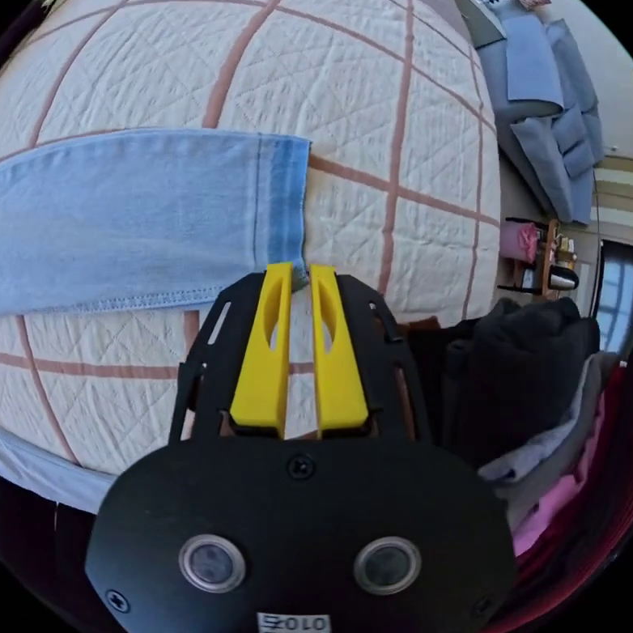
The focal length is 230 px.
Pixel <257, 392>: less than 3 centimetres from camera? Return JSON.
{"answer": false}
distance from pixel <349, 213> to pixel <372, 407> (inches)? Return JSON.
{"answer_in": 7.4}
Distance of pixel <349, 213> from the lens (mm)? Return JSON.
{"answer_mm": 203}
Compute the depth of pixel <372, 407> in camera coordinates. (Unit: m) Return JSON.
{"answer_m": 0.065}
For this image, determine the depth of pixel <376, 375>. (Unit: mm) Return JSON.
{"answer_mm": 73}
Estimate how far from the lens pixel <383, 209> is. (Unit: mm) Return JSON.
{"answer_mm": 216}
